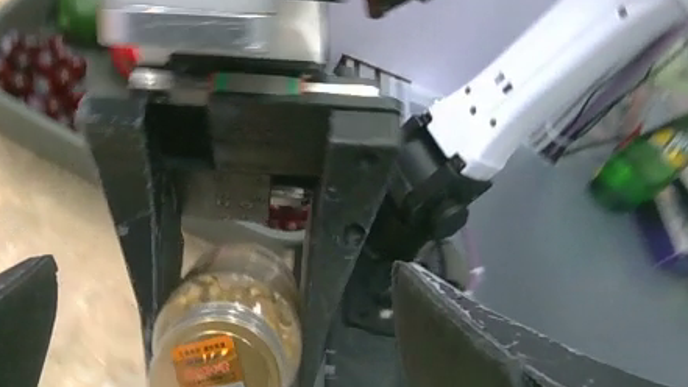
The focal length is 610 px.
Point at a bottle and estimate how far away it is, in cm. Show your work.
Pixel: (652, 159)
Edges: (652, 132), (680, 171)
Apparent span = √((680 - 652)² + (171 - 132)²) = 48 px
Real span ≈ 5.6 cm
Depth = focal length · real span / apparent span = 610 · 5.6 / 48 = 71.2 cm
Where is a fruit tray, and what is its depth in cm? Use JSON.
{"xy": [28, 10], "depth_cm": 57.6}
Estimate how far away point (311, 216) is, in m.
0.221
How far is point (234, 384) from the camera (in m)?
0.174
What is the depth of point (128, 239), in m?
0.214
